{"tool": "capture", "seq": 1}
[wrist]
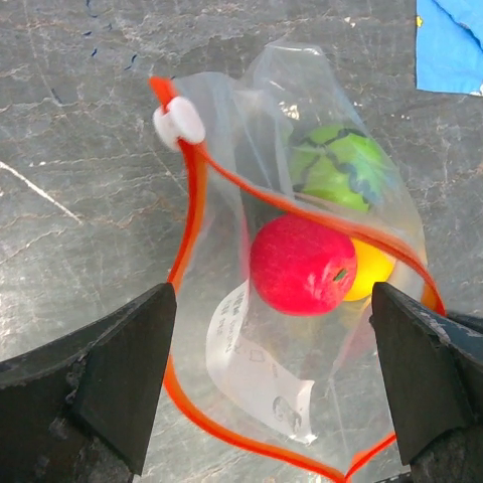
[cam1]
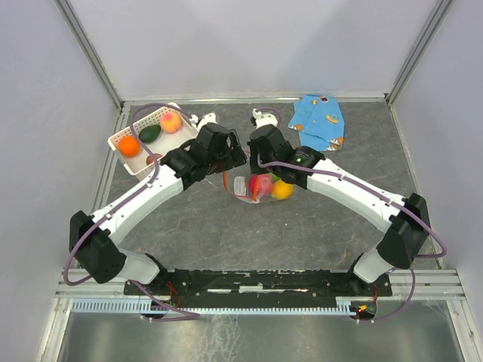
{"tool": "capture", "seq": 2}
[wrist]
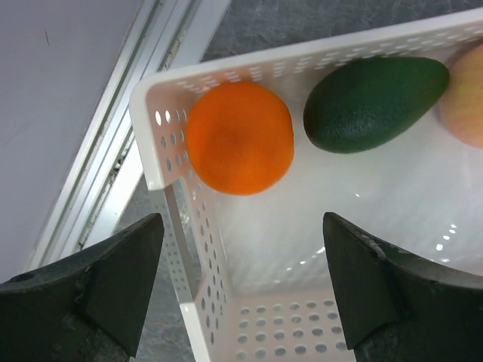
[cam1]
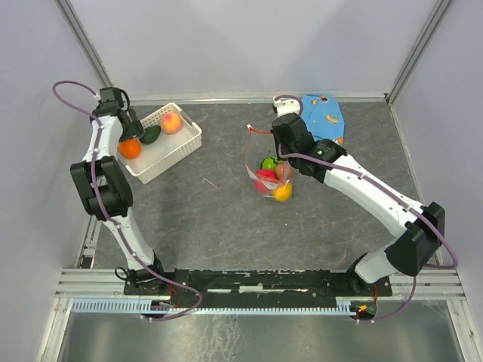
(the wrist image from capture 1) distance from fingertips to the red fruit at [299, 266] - 12 centimetres.
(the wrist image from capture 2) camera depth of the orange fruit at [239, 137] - 19 centimetres.
